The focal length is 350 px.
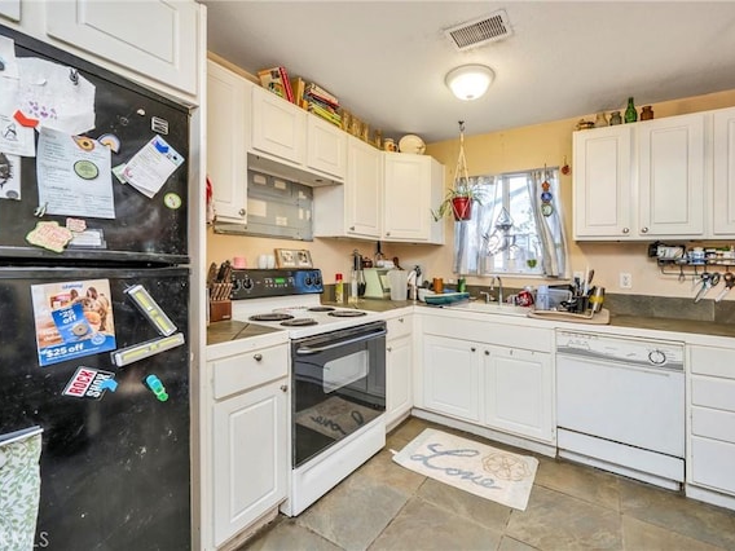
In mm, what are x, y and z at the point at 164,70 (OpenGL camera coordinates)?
(-689, 703, -1246)

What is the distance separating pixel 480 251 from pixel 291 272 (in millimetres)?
1687

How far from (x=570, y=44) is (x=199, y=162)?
6.38 feet

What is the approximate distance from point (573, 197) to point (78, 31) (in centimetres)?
268

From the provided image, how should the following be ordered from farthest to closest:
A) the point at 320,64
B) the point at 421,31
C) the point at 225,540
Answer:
the point at 320,64, the point at 421,31, the point at 225,540

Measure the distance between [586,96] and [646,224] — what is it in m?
0.97

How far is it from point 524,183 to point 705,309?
153cm

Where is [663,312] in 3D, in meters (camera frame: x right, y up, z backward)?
(2.06, -0.26, -2.34)

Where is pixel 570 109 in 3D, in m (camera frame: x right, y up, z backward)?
(1.52, 1.24, -2.55)

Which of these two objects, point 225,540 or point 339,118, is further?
point 339,118

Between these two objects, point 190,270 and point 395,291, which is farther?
point 395,291

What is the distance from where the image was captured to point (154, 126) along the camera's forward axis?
113 cm

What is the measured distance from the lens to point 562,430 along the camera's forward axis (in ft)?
7.16

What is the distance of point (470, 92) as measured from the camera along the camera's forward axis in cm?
215

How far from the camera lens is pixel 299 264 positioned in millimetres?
2636

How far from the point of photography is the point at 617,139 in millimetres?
2258

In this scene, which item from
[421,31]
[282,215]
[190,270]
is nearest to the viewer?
[190,270]

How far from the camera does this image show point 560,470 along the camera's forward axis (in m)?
2.11

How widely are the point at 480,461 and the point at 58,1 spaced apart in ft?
9.05

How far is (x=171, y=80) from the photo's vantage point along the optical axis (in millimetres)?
1267

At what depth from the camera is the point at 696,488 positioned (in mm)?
1802

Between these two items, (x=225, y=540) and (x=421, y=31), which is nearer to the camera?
(x=225, y=540)

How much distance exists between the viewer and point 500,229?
9.99 ft
